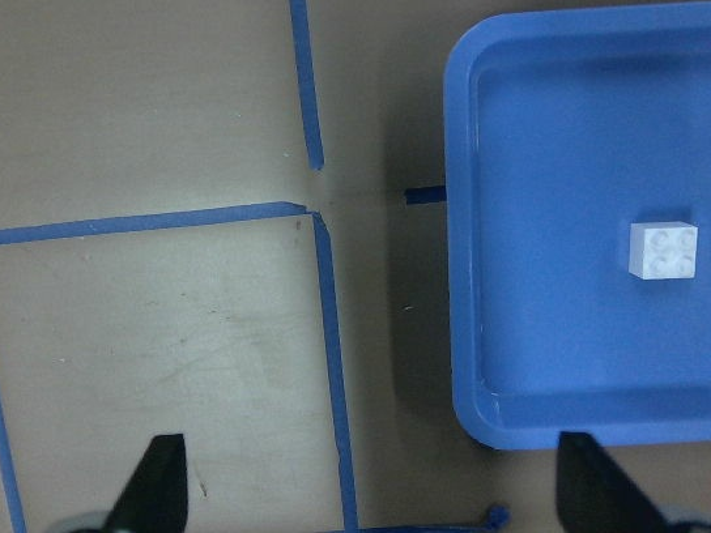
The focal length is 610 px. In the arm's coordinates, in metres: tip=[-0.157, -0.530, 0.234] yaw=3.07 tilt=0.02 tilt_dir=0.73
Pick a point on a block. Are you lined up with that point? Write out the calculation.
Block: pixel (661, 246)
Spot straight below the gripper: (355, 261)
Gap right in the image ≈ 0.187 m
Gap up in the image ≈ 0.010 m
Image right, in the arm's axes = (cos(yaw), sin(yaw)) = (cos(3.07), sin(3.07)) = (-0.997, 0.072)
Image up, in the arm's axes = (-sin(yaw), cos(yaw)) = (-0.072, -0.997)
Move = gap right · image right + gap up · image up = 0.187 · (-0.997, 0.072) + 0.010 · (-0.072, -0.997) = (-0.187, 0.003) m
Target = tip + move = (-0.157, -0.530) + (-0.187, 0.003) = (-0.344, -0.527) m
Distance to move = √((-0.187)² + 0.003²) = 0.187 m
Lined up (within 0.02 m)? 0.187 ≥ 0.02, so no
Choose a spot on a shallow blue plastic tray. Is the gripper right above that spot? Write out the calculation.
Shallow blue plastic tray: pixel (595, 118)
Spot straight below the gripper: (355, 261)
Gap right in the image ≈ 0.151 m
Gap up in the image ≈ 0.089 m
Image right, in the arm's axes = (cos(yaw), sin(yaw)) = (cos(3.07), sin(3.07)) = (-0.997, 0.072)
Image up, in the arm's axes = (-sin(yaw), cos(yaw)) = (-0.072, -0.997)
Move = gap right · image right + gap up · image up = 0.151 · (-0.997, 0.072) + 0.089 · (-0.072, -0.997) = (-0.157, -0.078) m
Target = tip + move = (-0.157, -0.530) + (-0.157, -0.078) = (-0.314, -0.608) m
Distance to move = √((-0.157)² + (-0.078)²) = 0.175 m
Lined up (within 0.02 m)? 0.175 ≥ 0.02, so no
